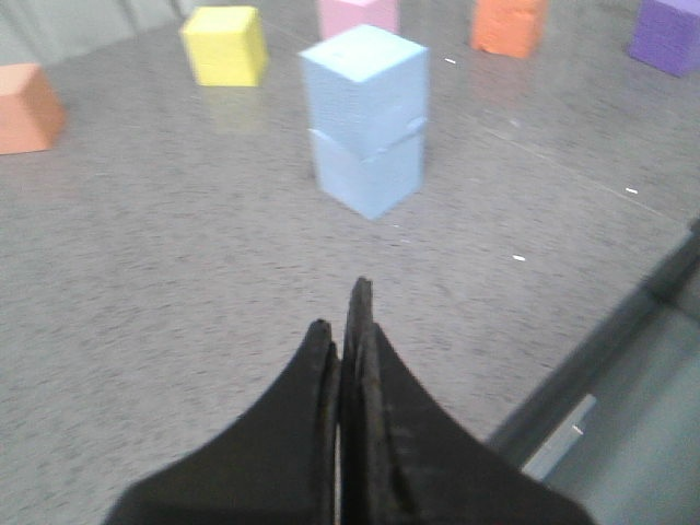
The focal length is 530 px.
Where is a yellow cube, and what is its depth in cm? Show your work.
Pixel: (224, 45)
Edge pixels: (184, 46), (266, 46)
Apparent size = 266 - 184 = 82 px
Actual size ≈ 8.8 cm
Distance = focal length * actual size / apparent size = 530 * 8.8 / 82 = 56.9 cm
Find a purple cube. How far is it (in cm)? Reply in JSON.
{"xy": [666, 33], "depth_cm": 52.0}
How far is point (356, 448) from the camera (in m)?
0.088
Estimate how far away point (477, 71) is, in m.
0.565
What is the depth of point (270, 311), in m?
0.358
